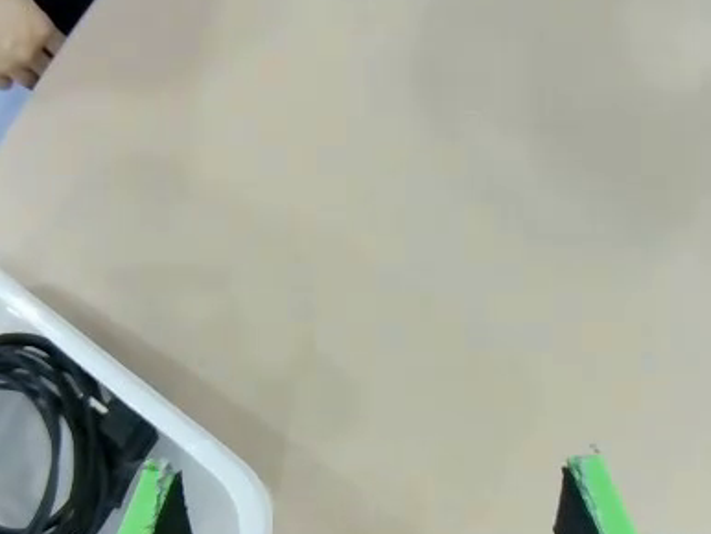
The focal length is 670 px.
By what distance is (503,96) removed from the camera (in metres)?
0.442

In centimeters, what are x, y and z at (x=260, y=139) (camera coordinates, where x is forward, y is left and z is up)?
(45.5, 6.6, 8.9)

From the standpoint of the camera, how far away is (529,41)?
0.452m

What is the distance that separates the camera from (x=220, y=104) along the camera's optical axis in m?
0.466

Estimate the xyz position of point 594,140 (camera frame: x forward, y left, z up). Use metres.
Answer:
(0.427, -0.161, 0.087)

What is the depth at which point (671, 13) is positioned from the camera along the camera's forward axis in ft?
1.464

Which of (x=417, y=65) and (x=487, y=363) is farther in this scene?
(x=417, y=65)

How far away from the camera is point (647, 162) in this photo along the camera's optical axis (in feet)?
1.376

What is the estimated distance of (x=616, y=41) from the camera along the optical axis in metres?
0.445

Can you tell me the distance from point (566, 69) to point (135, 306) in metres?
0.341

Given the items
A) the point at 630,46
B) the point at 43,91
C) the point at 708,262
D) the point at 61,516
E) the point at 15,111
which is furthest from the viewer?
the point at 15,111

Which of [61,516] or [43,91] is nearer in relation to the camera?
[61,516]

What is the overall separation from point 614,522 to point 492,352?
0.296 m

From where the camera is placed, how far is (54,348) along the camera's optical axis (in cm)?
38.8

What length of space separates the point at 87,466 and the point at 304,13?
1.148ft

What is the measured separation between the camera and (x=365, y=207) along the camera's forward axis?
17.06 inches

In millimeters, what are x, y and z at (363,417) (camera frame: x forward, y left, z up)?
(399, -5, -91)

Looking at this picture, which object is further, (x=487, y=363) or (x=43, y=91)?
(x=43, y=91)

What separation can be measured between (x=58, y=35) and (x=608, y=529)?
26.86 inches

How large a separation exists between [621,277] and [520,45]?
0.592 feet

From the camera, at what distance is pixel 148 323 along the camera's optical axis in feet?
1.412

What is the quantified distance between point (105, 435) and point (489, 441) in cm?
23.1

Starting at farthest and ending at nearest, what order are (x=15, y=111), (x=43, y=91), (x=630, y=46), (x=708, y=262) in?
(x=15, y=111) > (x=43, y=91) > (x=630, y=46) > (x=708, y=262)
